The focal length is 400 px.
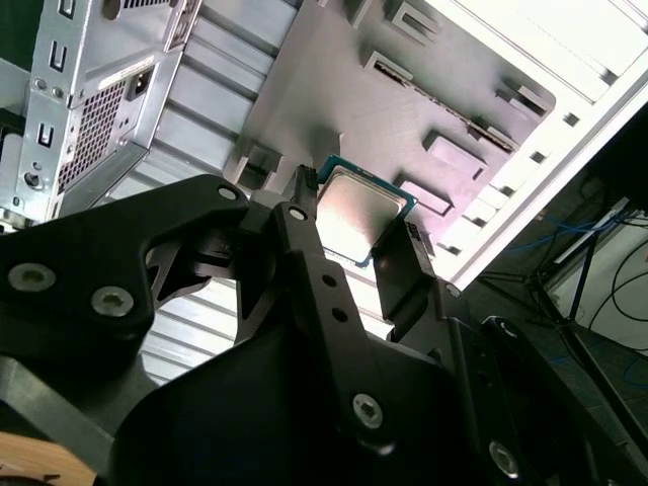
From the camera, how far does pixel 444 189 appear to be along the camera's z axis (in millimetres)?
374

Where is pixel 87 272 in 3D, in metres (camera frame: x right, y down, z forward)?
(-0.040, 0.005, 0.068)

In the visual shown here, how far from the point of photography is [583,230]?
1128 mm

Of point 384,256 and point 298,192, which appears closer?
point 298,192

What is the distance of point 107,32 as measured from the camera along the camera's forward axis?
17.3cm

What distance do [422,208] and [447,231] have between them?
0.045 metres

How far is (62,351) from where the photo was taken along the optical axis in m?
0.060

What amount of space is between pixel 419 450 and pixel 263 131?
0.315 m

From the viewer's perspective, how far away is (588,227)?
1.376 metres

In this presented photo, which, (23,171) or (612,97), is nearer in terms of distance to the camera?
(23,171)

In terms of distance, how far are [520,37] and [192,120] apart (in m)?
0.274

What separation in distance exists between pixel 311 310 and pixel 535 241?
154.2cm

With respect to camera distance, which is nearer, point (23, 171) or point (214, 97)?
point (23, 171)

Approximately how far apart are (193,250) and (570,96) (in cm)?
35.5

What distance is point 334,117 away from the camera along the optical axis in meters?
0.339

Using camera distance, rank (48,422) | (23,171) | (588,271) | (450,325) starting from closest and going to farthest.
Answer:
1. (48,422)
2. (450,325)
3. (23,171)
4. (588,271)

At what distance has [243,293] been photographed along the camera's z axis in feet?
0.359

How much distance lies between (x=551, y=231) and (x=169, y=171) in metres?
1.393

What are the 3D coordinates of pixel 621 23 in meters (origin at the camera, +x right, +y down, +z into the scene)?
(0.227, -0.165, 0.302)

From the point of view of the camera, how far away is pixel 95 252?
0.236ft

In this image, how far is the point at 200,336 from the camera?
0.495 m

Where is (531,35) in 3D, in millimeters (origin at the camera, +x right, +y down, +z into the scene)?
(160, -158, 306)

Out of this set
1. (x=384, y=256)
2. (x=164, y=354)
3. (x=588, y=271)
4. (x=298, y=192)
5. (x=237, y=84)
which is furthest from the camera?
(x=588, y=271)
